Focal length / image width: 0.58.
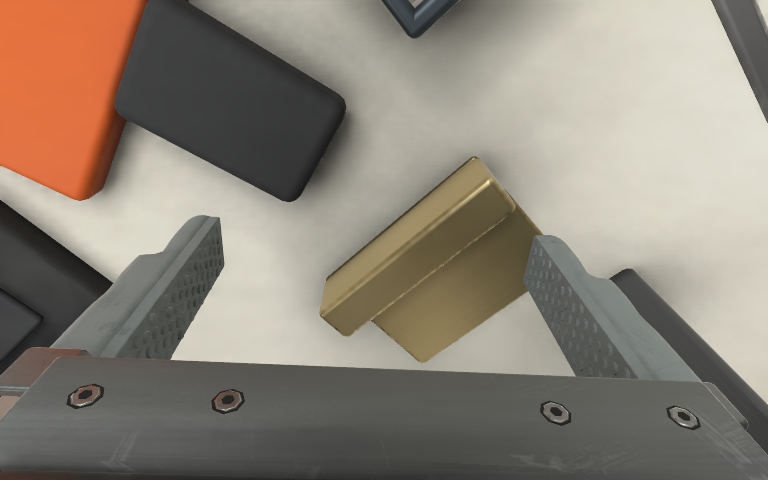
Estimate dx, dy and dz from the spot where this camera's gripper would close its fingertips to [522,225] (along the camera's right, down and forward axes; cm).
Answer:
(7.0, -1.1, 5.8)

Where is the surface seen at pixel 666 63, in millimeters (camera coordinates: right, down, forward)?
(119, -74, 190)

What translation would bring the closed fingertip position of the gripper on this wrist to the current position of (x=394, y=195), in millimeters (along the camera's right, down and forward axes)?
(7, -25, 51)

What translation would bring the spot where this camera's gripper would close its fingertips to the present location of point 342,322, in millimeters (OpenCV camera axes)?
(-17, 35, 45)

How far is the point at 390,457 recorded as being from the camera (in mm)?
61

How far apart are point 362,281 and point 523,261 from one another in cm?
8.7

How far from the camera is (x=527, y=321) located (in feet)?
0.822

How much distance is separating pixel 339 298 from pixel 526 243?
9.7 centimetres

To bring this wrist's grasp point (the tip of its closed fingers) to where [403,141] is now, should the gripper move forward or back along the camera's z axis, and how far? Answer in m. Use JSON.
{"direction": "forward", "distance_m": 0.040}

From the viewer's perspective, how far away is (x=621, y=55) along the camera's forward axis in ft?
0.618

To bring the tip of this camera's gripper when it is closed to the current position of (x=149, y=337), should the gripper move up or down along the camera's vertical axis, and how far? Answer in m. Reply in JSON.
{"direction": "down", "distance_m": 0.019}

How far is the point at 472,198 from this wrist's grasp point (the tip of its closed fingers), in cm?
4.7

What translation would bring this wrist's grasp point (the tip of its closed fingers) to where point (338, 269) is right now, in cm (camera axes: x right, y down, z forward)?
(-2.1, 1.2, 6.8)

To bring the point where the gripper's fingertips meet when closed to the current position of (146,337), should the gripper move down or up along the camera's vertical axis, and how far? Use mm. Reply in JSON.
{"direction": "down", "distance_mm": 19}

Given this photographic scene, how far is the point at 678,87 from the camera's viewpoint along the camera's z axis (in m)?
0.195

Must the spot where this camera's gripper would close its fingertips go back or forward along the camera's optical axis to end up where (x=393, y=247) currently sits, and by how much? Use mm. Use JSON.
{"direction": "forward", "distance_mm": 35}

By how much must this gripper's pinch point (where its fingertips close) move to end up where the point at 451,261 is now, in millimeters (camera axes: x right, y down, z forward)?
(37, 7, 66)

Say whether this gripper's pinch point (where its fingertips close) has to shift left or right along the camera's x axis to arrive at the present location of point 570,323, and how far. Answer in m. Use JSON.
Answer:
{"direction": "right", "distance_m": 0.056}

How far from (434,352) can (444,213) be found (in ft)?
0.338

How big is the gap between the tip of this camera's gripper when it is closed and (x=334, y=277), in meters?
0.068
